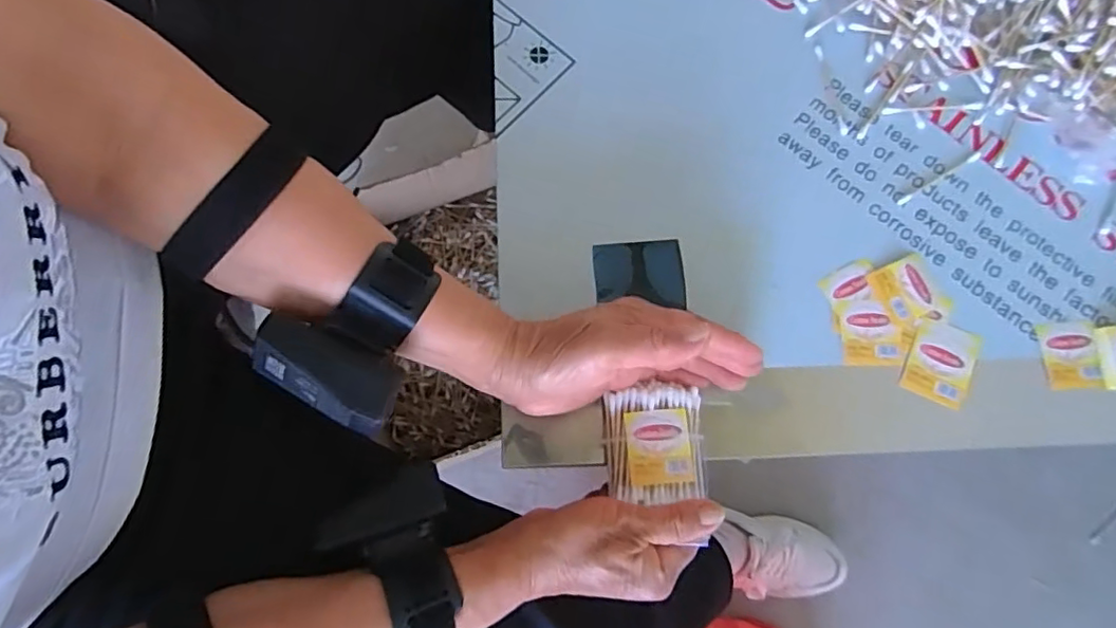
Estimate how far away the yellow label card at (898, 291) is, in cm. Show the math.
Edges: (885, 264), (913, 328)
Actual span ≈ 4.7 cm
Span in the image = √((913 - 885)² + (328 - 264)²) = 70 px
Focal length ≈ 610 px
Depth = focal length × actual span / span in the image = 610 × 4.7 / 70 = 41.0 cm
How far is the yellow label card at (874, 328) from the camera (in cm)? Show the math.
Edges: (838, 332), (902, 332)
Actual span ≈ 4.2 cm
Span in the image = 902 - 838 = 64 px
Depth = focal length × actual span / span in the image = 610 × 4.2 / 64 = 40.0 cm
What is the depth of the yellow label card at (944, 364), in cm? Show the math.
Edges: (956, 327), (927, 399)
Actual span ≈ 5.1 cm
Span in the image = √((956 - 927)² + (399 - 327)²) = 78 px
Depth = focal length × actual span / span in the image = 610 × 5.1 / 78 = 39.9 cm
